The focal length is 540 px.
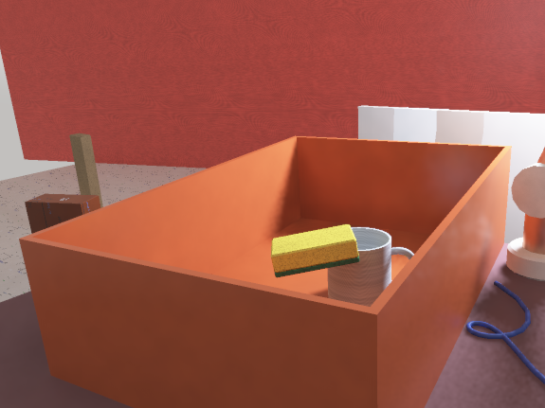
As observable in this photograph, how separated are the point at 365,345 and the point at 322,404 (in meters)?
0.074

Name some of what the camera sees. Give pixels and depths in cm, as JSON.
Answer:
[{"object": "sponge", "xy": [314, 251], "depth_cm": 63.3}, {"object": "mug", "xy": [367, 272], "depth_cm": 69.4}]

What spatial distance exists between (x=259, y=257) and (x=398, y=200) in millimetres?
277

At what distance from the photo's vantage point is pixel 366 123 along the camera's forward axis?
144.1 cm

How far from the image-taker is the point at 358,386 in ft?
1.297

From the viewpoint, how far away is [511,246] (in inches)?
31.58

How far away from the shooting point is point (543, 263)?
0.750 meters

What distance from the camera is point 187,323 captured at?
47.5cm

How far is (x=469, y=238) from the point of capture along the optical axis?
63.0 cm

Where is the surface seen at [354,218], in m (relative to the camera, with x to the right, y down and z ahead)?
(0.158, 0.028, 1.031)

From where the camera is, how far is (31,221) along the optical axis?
0.689 metres

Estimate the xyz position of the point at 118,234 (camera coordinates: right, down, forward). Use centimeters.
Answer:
(-19.3, 3.8, 68.1)

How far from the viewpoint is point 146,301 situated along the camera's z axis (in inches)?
19.50

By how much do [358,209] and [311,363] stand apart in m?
0.632
